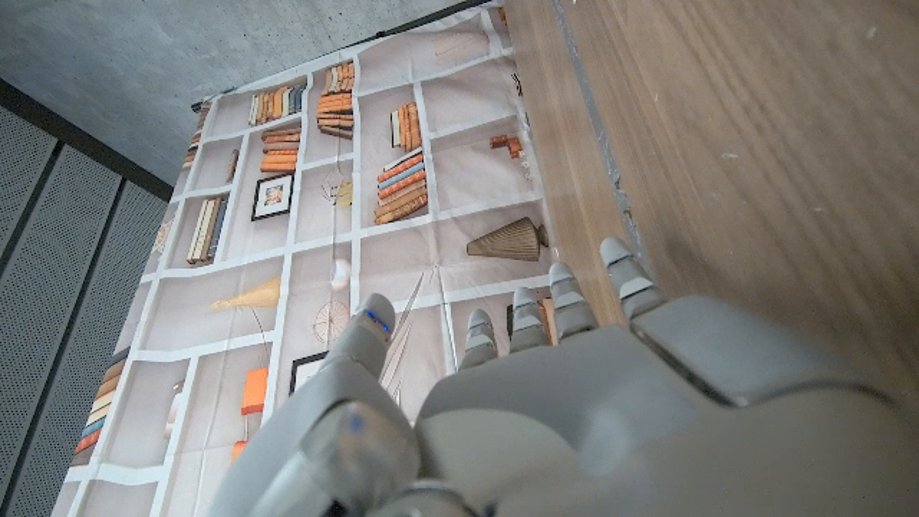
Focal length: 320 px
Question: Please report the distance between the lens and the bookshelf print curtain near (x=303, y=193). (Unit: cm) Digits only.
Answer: 65.4

